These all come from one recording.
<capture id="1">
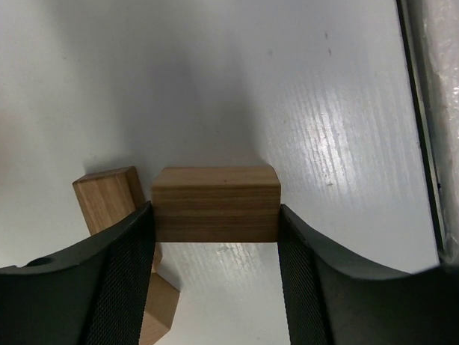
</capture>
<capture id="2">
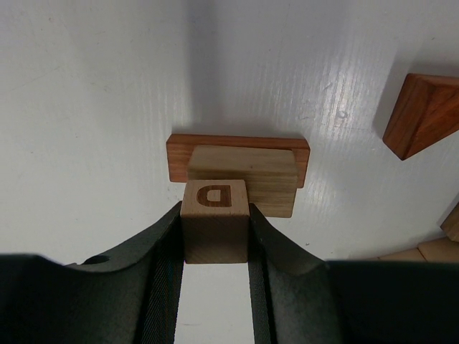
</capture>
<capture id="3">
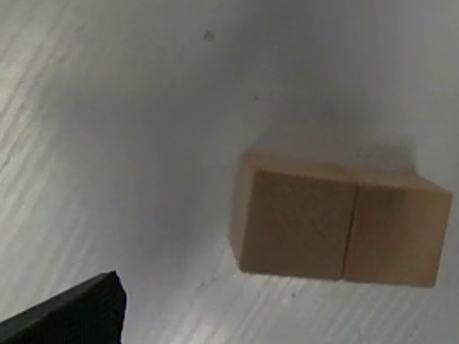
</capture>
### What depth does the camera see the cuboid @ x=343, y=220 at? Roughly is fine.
The camera is 8 inches from the cuboid @ x=343, y=220.

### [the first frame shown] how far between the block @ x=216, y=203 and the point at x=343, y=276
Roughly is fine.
Just about 3 inches.

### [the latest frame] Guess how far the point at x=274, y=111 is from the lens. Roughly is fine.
It's roughly 8 inches from the lens.

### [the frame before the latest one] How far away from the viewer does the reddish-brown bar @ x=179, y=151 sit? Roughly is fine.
Around 7 inches.

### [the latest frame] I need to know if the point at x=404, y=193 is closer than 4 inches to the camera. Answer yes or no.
No

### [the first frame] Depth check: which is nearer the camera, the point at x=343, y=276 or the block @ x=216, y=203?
It looks like the point at x=343, y=276 is nearer.

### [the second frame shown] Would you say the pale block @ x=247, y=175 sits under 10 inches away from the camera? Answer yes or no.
Yes

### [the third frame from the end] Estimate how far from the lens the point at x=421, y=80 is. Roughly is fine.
6 inches.

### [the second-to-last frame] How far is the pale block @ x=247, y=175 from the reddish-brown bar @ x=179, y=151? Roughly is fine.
About 2 inches, straight-line.

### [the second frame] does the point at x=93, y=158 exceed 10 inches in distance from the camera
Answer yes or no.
No

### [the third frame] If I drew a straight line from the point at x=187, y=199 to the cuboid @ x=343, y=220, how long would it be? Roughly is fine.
I'd say 2 inches.

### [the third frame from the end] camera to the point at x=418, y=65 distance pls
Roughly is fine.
The camera is 6 inches from the point at x=418, y=65.

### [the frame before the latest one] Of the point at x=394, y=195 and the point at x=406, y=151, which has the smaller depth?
It's the point at x=406, y=151.

